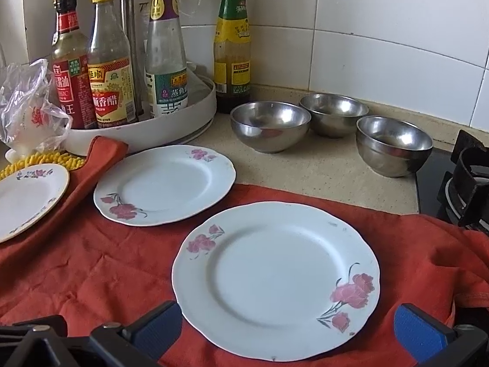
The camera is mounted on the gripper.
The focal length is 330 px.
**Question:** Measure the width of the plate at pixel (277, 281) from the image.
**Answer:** 17.6 cm

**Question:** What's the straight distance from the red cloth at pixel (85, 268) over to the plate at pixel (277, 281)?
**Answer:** 19.0 cm

